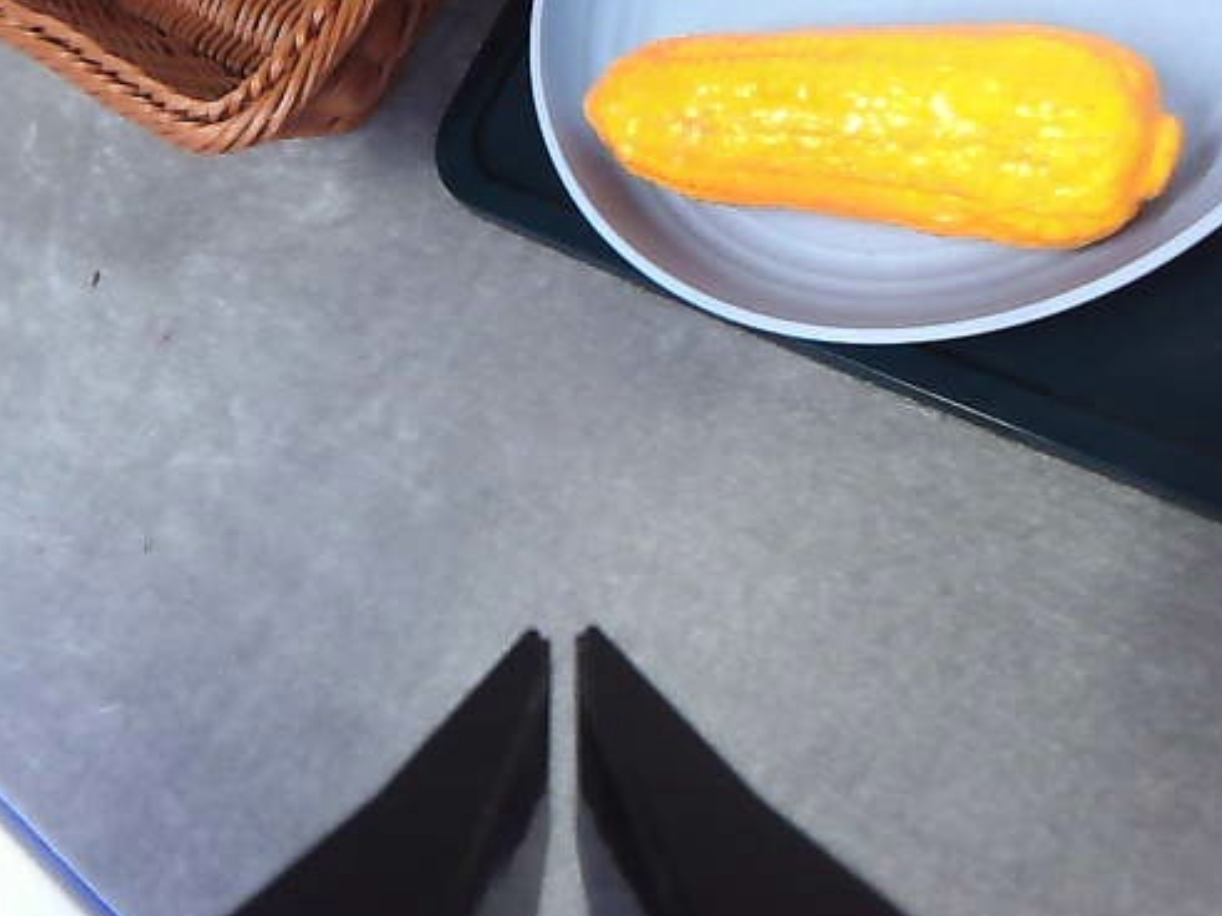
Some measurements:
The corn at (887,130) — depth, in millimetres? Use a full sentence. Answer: The corn at (887,130) lies at roughly 244 millimetres from the camera.
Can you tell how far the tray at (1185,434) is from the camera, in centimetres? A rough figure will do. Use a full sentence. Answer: The depth of the tray at (1185,434) is 24 centimetres.
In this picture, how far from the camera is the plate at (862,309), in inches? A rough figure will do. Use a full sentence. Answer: Relative to the camera, the plate at (862,309) sits at a depth of 10 inches.
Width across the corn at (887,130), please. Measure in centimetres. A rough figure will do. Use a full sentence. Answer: The real width of the corn at (887,130) is roughly 4 centimetres.
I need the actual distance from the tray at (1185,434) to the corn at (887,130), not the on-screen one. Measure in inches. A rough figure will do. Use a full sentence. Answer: The tray at (1185,434) and the corn at (887,130) sit about 4 inches from each other.
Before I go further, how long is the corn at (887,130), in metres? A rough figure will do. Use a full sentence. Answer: The true length of the corn at (887,130), not its pixel size, is 0.13 metres.
